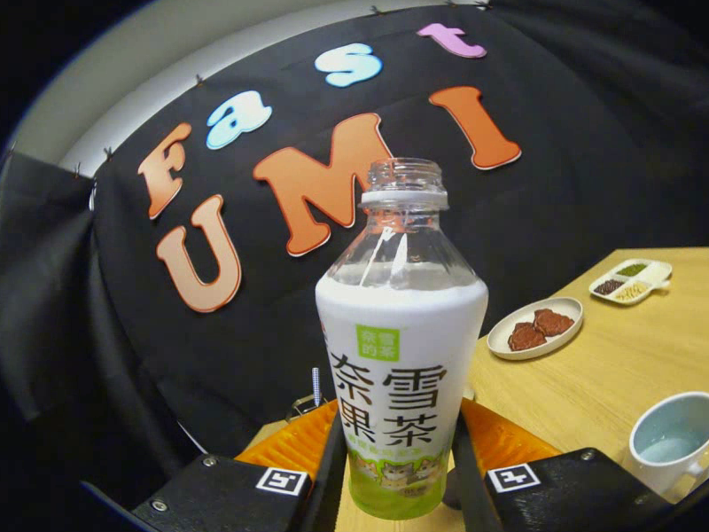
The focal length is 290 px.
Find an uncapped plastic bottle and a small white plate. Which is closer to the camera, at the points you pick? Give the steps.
Uncapped plastic bottle: at (400, 366), depth ≈ 8.1 cm
Small white plate: at (534, 328), depth ≈ 48.7 cm
Comparison: 8.1 < 48.7
Closer to the camera: uncapped plastic bottle
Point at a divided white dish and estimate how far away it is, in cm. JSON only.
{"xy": [633, 281], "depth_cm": 42.8}
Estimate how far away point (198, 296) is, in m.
0.635
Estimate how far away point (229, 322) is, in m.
0.639
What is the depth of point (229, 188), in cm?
62.2
